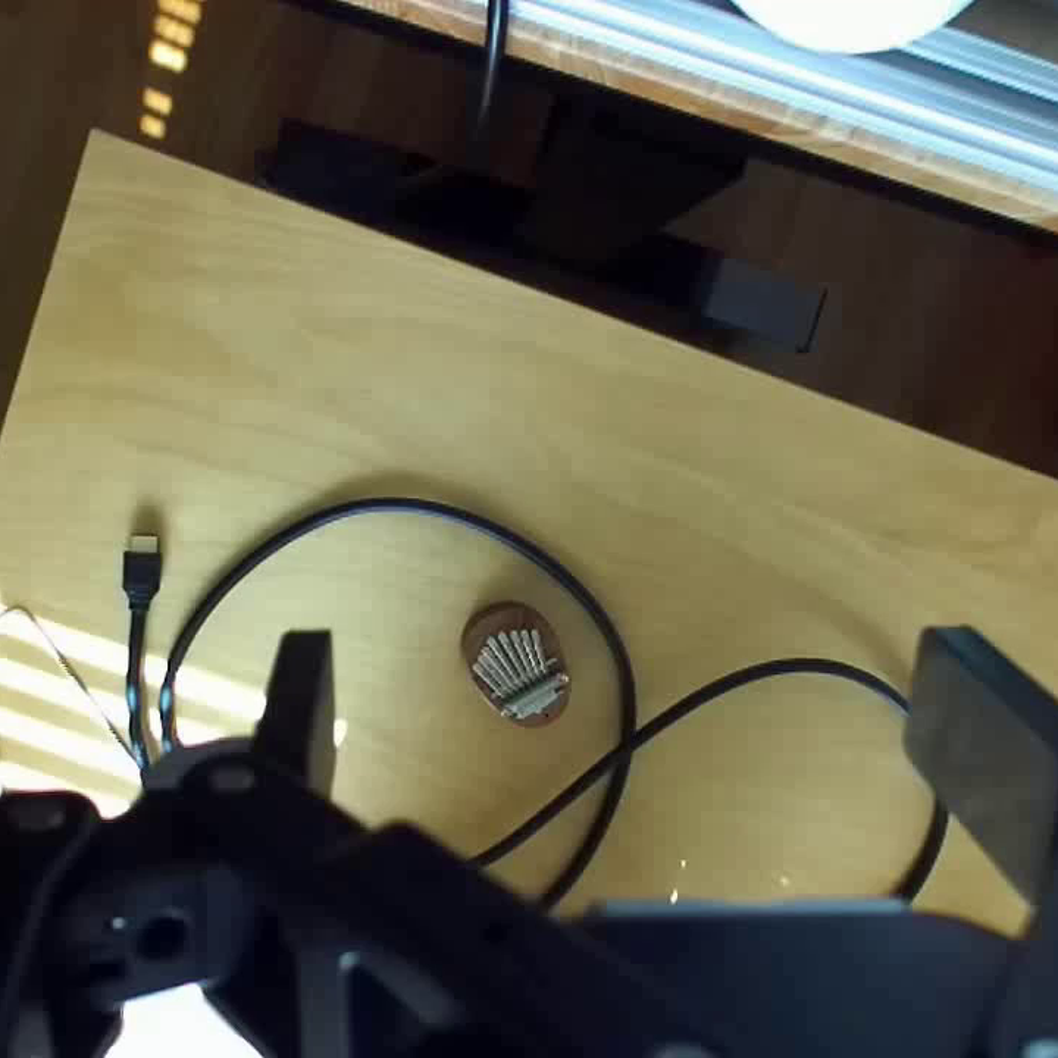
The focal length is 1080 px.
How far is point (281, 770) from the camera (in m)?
0.116
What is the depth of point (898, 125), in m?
0.490
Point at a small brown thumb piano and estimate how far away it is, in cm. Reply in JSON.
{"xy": [517, 664], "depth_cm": 56.7}
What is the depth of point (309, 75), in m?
1.294
